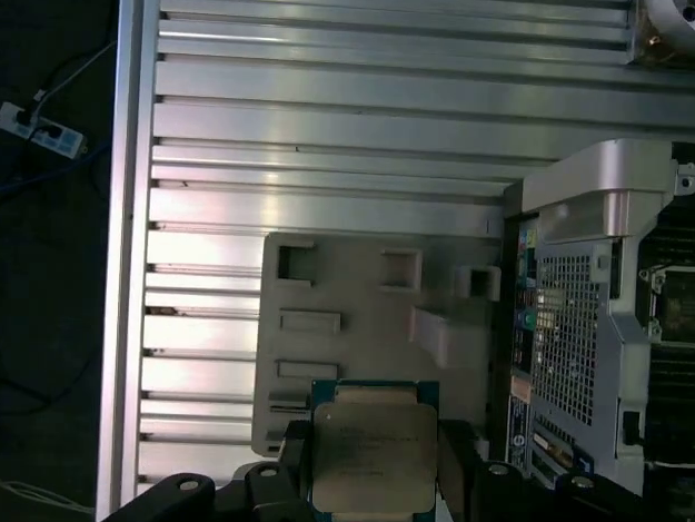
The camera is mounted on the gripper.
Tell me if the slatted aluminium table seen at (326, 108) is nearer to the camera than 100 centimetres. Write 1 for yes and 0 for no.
1
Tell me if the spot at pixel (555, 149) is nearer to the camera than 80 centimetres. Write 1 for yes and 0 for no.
1
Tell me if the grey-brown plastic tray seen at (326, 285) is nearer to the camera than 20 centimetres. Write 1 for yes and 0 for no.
0
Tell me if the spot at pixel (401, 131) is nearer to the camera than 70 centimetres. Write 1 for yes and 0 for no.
1
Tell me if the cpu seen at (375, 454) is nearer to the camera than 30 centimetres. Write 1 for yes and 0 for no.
1
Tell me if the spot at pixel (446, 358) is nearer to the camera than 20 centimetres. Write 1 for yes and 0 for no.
0
